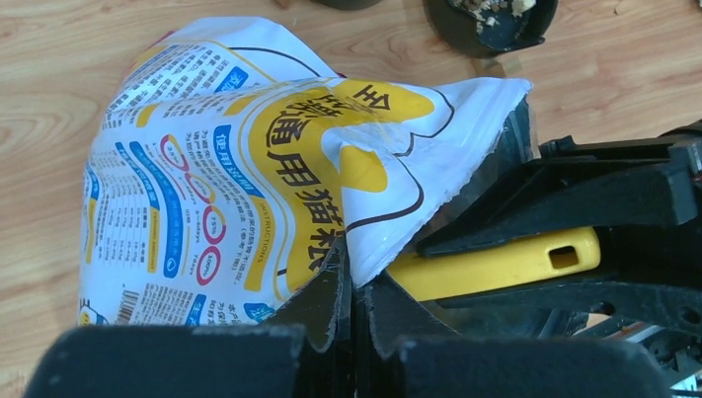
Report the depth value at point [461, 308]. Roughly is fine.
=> ~22 cm.
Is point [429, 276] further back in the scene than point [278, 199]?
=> Yes.
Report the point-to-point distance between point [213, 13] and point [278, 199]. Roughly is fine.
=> ~29 cm.
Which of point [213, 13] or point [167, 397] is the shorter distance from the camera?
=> Point [167, 397].
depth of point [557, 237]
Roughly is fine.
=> ~19 cm.
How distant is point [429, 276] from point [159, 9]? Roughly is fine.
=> ~32 cm.
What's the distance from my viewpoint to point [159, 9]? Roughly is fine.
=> ~36 cm.
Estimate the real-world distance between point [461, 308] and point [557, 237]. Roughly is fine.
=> ~6 cm.
